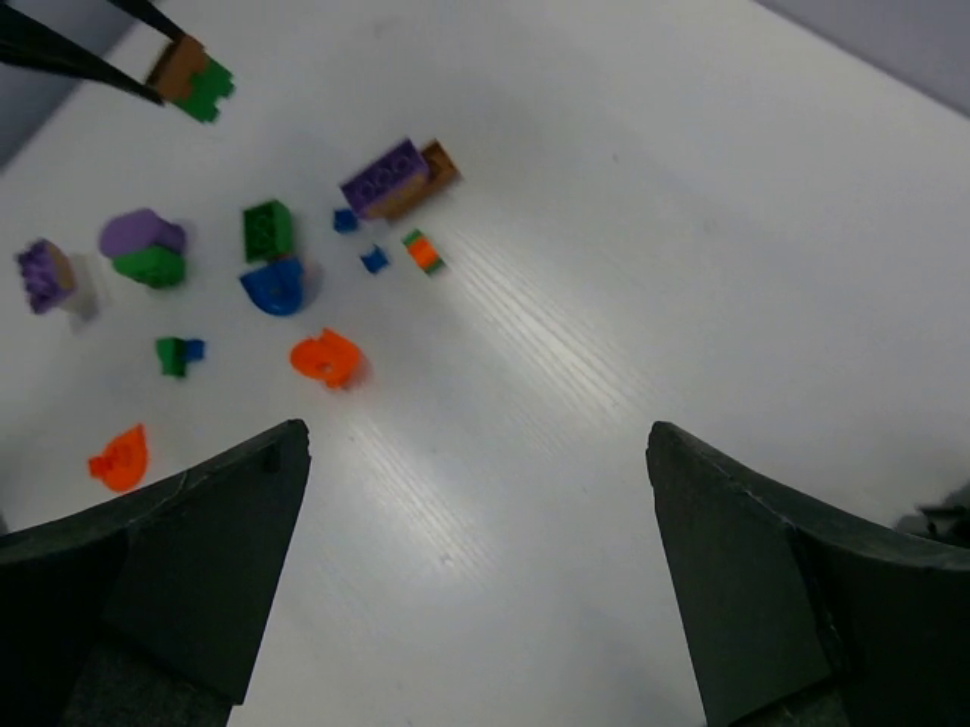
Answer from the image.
Relative to the photo, should the green brick at (267, 226) be pushed down or up so it arrives at the brown lego at (184, 59)?
Up
Does the purple brick at (137, 230) fall inside a 230 mm radius around the gripper's fingertips? Write 1 for yes and 0 for no.
0
Toward the brown lego at (184, 59): does the purple brick at (137, 230) go closer to the camera or farther from the camera?
Closer
Seen in this image, does the gripper lie left or right of the green brick at (267, 226)?
Right
versus the brown lego at (184, 59), is the green brick at (267, 226) farther or closer in camera depth?
Farther
If the goal is alignment with the brown lego at (184, 59), is the correct sideways move for the gripper right or left?
Left
